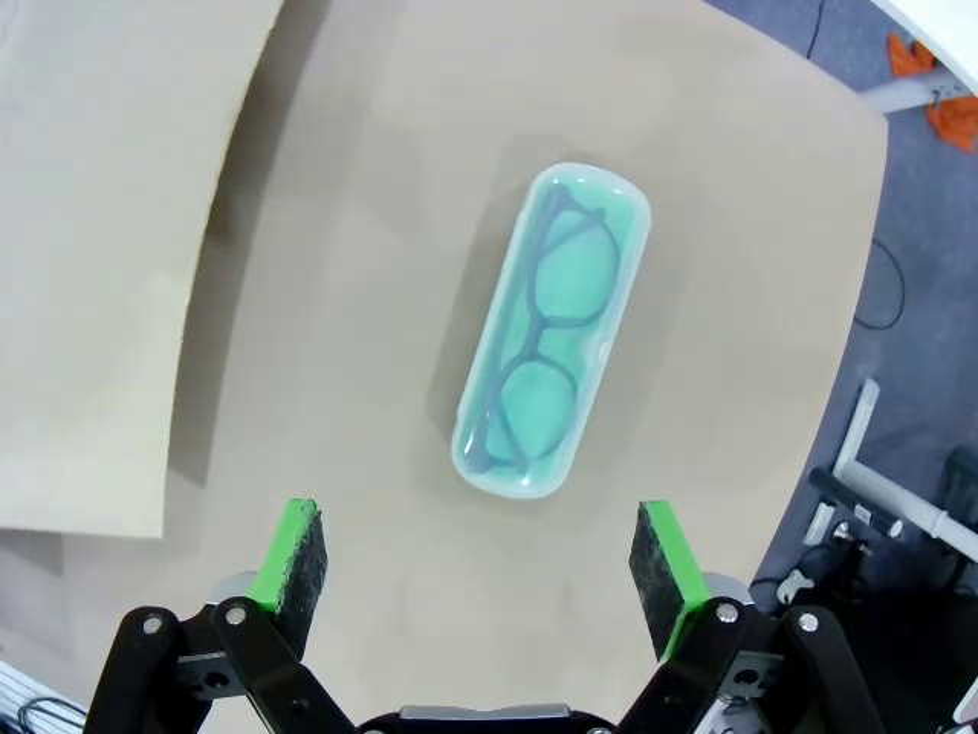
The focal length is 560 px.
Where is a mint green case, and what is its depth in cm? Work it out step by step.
Location: (553, 329)
Opposite edges: (497, 494), (601, 168)
Span in the image = √((601 − 497)² + (494 − 168)²) = 342 px
Physical span ≈ 17.1 cm
Distance = focal length × physical span / span in the image = 560 × 17.1 / 342 = 28.0 cm
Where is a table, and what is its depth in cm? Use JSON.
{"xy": [336, 457], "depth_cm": 30.0}
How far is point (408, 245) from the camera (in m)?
0.277
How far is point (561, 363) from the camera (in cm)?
26.8
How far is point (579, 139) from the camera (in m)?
0.259
